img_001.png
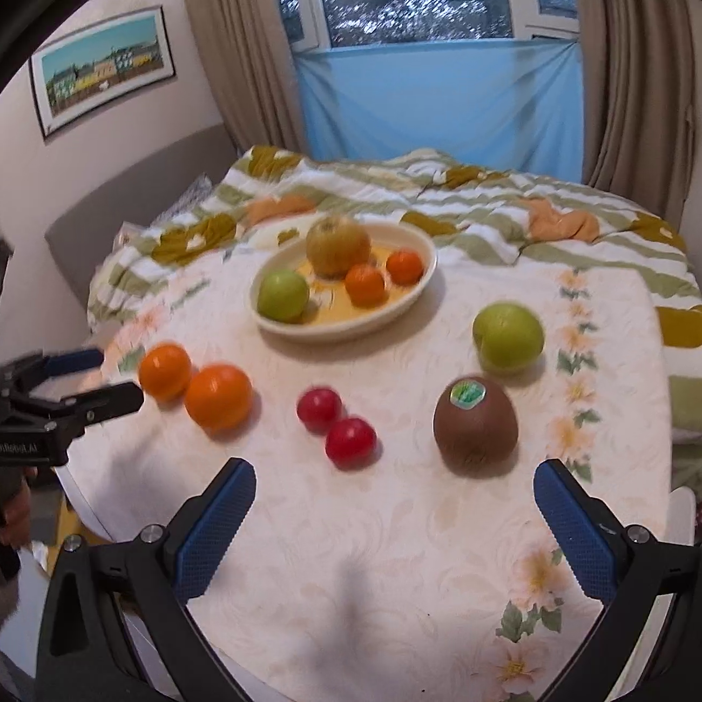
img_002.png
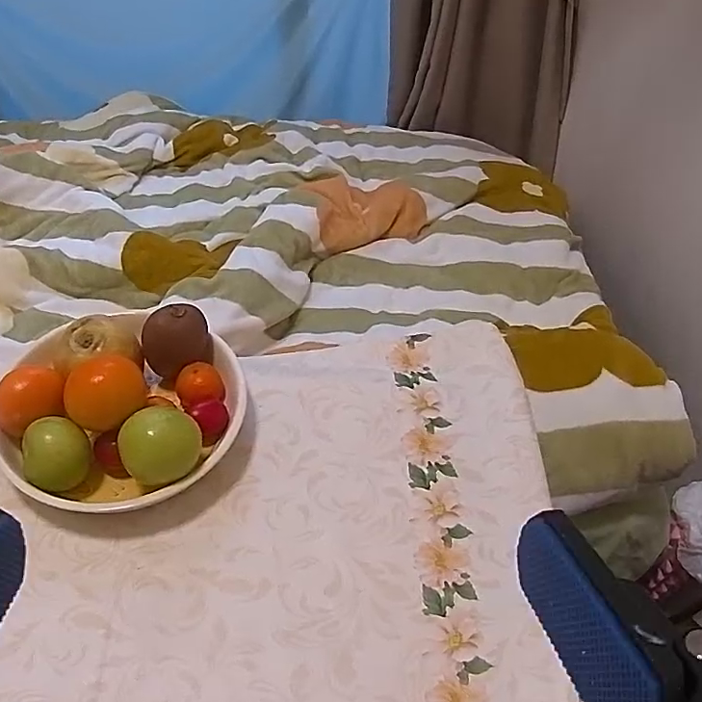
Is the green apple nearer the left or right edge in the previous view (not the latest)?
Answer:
right
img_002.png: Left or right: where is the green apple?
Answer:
left
